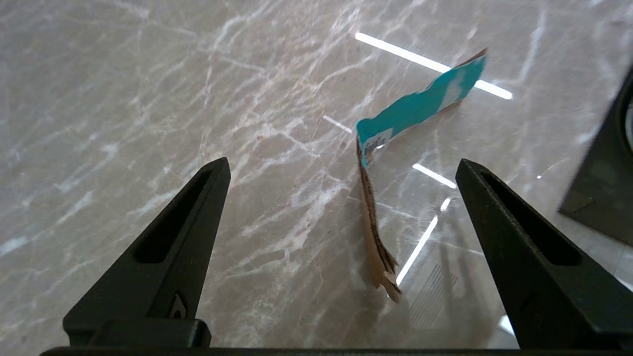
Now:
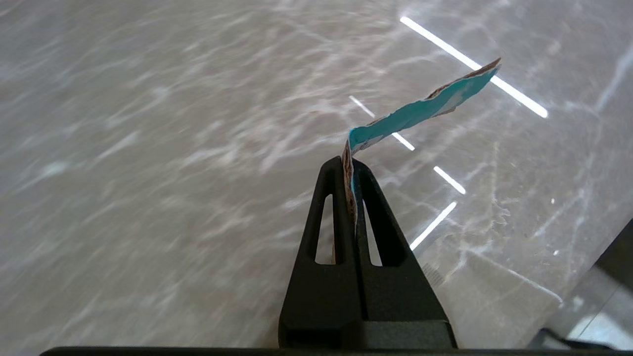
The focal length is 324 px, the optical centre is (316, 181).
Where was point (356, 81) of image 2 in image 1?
[293, 100]
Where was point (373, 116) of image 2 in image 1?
[314, 130]
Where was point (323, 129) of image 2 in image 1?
[269, 153]
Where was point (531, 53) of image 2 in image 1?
[452, 42]
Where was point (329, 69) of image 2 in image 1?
[267, 94]
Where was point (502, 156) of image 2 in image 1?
[442, 143]
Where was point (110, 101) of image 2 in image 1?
[63, 167]
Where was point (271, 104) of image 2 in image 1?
[217, 138]
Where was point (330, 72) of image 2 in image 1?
[269, 97]
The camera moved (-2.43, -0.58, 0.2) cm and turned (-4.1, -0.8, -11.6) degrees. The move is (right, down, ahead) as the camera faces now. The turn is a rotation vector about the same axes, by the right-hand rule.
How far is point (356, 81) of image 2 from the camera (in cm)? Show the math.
Same point in image 1: (293, 100)
Lens distortion: small
With the camera's turn undone = (293, 100) rotated by (4.1, 0.8, 11.6) degrees = (317, 72)
Disparity in x = 317 - 356 = -39 px
Pixels from centre = 317 - 316 = 1 px
Depth = (focal length * move right - pixels from centre * move ahead) / disparity = (324 * (-2.43) - 1 * 0.2) / (-39) = (-787.32 - 0.2) / (-39) = -787.52 / (-39) = 20.2 cm
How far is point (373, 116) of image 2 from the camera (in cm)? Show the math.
Same point in image 1: (314, 130)
Lens distortion: small
With the camera's turn undone = (314, 130) rotated by (4.1, 0.8, 11.6) degrees = (331, 107)
Disparity in x = 331 - 373 = -42 px
Pixels from centre = 331 - 316 = 15 px
Depth = (focal length * move right - pixels from centre * move ahead) / disparity = (324 * (-2.43) - 15 * 0.2) / (-42) = (-787.32 - 3) / (-42) = -790.32 / (-42) = 18.8 cm
